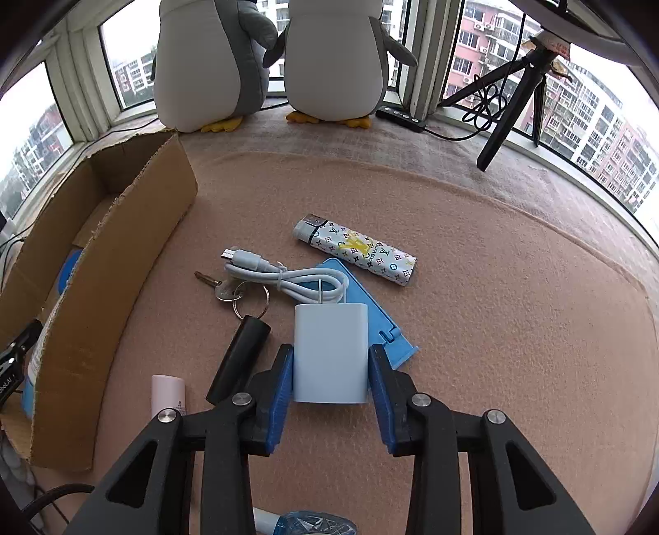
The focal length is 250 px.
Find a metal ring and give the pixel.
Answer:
[267,301]

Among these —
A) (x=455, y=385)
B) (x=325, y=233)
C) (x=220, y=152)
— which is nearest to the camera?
(x=455, y=385)

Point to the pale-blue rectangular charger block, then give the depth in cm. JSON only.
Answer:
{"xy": [330, 352], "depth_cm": 10.7}

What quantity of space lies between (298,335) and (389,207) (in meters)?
0.131

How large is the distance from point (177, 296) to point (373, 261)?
130 mm

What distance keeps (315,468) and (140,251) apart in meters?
0.170

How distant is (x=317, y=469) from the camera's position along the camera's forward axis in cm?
10.4

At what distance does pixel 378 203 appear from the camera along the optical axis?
7.56 inches

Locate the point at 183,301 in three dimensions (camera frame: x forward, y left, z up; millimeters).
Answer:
(147, 97, -10)

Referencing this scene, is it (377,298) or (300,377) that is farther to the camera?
(377,298)

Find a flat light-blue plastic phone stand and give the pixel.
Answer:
(373,307)

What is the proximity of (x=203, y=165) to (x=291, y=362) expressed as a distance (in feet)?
0.746

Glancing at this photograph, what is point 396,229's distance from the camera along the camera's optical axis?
0.179 m

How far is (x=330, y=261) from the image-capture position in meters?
0.158

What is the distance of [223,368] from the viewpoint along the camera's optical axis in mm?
115

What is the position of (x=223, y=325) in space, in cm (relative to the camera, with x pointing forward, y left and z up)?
(14.0, 6.4, -2.4)

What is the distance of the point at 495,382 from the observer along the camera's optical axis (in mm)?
125

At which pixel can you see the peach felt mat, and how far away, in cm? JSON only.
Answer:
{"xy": [494, 288], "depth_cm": 15.7}

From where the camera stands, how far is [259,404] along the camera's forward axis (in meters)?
0.073

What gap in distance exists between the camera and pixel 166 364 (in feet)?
0.413

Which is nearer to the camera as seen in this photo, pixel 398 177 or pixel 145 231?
pixel 145 231
